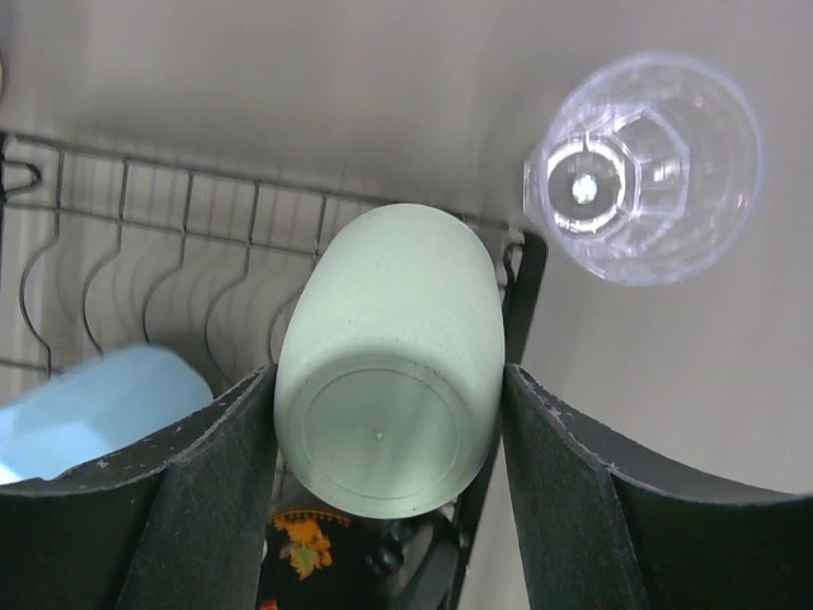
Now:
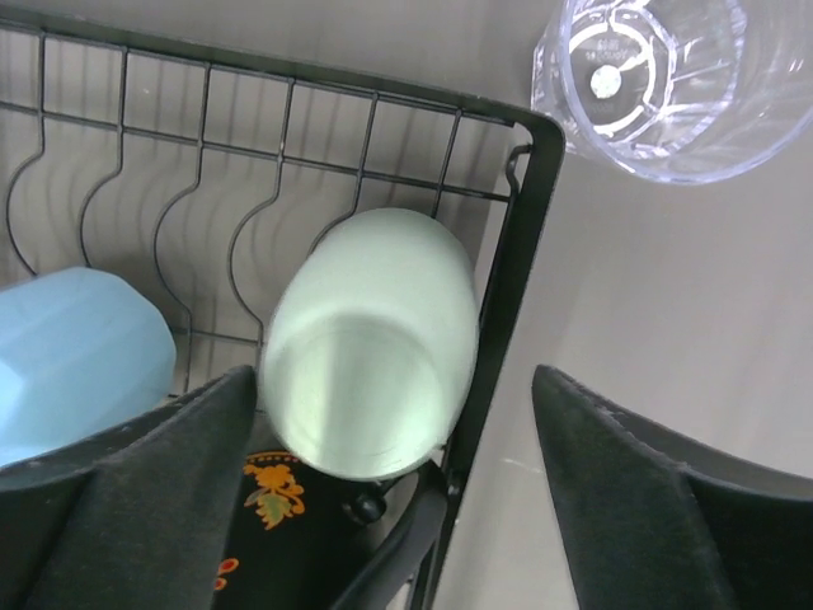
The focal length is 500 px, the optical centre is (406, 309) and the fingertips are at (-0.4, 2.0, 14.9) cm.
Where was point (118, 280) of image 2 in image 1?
[173, 356]
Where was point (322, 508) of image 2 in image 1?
[347, 562]
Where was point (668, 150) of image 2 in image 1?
[637, 251]
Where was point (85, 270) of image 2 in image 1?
[145, 348]
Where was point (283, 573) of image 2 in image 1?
out of view
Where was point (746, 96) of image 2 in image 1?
[695, 207]
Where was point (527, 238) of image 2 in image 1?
[523, 316]
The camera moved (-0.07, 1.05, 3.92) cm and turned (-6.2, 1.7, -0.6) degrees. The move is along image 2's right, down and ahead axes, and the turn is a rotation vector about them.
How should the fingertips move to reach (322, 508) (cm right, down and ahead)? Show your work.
Same point in image 1: (347, 562)
Lens distortion: small
Corrected for the turn = (347, 562) rotated by (6.2, -1.7, 0.6) degrees = (333, 497)
Parallax in x = 333 − 322 = 11 px
Pixels from centre = 333 − 406 = -73 px
Depth = (focal length × move right − pixels from centre × move ahead) ÷ parallax = (500 × (-0.07) − (-73) × 3.92) ÷ 11 = (-35 − (-286.16)) ÷ 11 = 251.16 ÷ 11 = 22.8 cm
Right of the camera = (x − centre x) × depth ÷ focal length = (322 − 406) × 22.8 ÷ 500 = -3.8 cm
Down from the camera = (y − centre y) × depth ÷ focal length = (508 − 309) × 22.8 ÷ 500 = 9.1 cm
Offset = (right, down, depth) − fingertips = (-3.8, 9.1, 22.8) − (-0.4, 2.0, 14.9) = (-3.4, 7.1, 7.9) cm
Between the fingers? no
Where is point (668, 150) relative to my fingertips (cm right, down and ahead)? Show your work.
Same point in image 1: (637, 251)
Lens distortion: small
Corrected for the turn = (637, 251) rotated by (6.2, -1.7, 0.6) degrees = (624, 199)
Parallax in y = 199 − 150 = 49 px
Pixels from centre = 199 − 309 = -110 px
Depth = (focal length × move down − pixels from centre × move ahead) ÷ parallax = (500 × 1.05 − (-110) × 3.92) ÷ 49 = (525 − (-431.2)) ÷ 49 = 956.2 ÷ 49 = 19.5 cm
Right of the camera ≈ 10.4 cm
Down from the camera ≈ -6.3 cm
Offset = (right, down, depth) − fingertips = (10.4, -6.3, 19.5) − (-0.4, 2.0, 14.9) = (10.8, -8.3, 4.6) cm
Between the fingers? no
